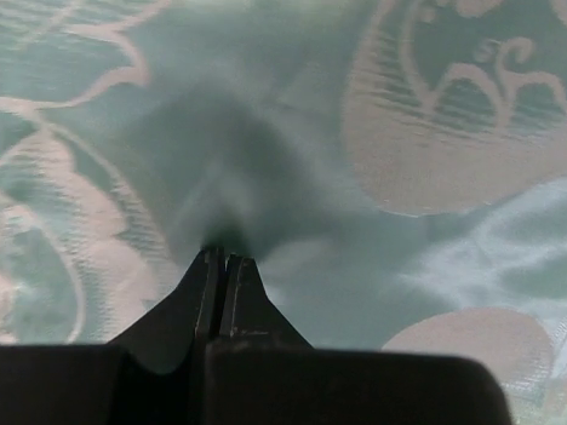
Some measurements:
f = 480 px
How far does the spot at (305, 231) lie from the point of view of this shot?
The depth is 14.1 cm.

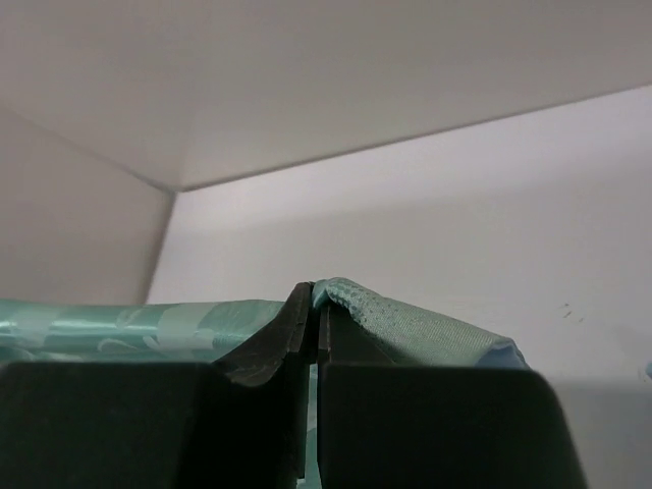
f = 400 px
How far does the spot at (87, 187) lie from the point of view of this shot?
The depth is 80.6 cm.

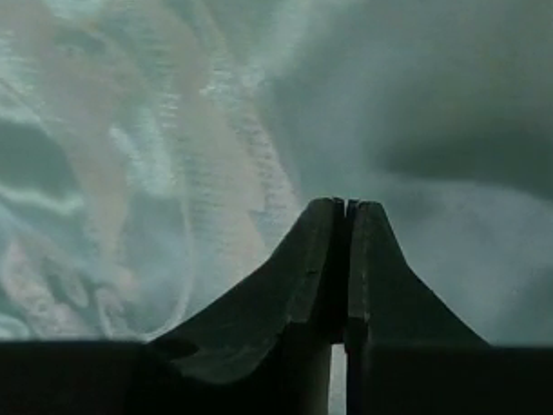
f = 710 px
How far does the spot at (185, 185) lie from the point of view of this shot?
The depth is 20.5 cm.

